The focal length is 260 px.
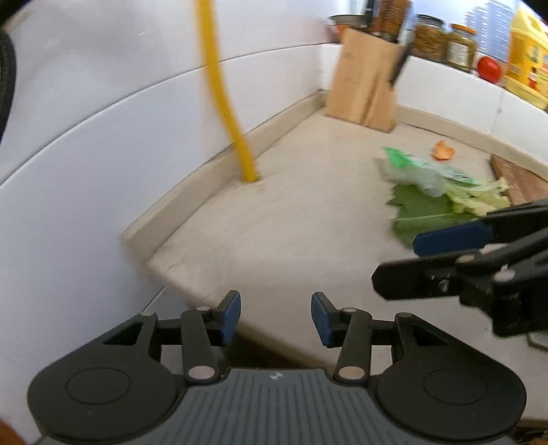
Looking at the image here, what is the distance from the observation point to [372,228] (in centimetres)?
28.0

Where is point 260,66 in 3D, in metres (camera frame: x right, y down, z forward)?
(-0.025, -0.273, 0.346)

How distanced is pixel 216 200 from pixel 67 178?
0.197 meters

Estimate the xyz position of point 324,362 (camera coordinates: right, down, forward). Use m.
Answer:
(0.039, 0.101, 0.185)

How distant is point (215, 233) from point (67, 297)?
185 millimetres

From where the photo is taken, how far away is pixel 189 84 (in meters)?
0.249

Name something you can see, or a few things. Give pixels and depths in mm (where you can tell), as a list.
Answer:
- yellow container (529, 58)
- yellow pipe (223, 92): 278 mm
- tomato (489, 68)
- brown wooden board (521, 181)
- tapered wooden knife block (366, 79): 411 mm

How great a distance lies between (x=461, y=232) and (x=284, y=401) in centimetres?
15.9

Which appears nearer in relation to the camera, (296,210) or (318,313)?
(318,313)

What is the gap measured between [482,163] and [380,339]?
52.8 cm

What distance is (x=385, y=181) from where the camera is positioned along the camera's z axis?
0.344 metres

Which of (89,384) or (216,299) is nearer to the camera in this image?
(89,384)

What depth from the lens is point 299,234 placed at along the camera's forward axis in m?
0.281

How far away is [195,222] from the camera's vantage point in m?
0.305

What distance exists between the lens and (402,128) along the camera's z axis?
1.586ft

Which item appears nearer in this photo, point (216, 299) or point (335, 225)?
point (216, 299)

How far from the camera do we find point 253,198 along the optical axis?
0.330 meters

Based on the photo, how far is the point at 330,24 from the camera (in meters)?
0.473
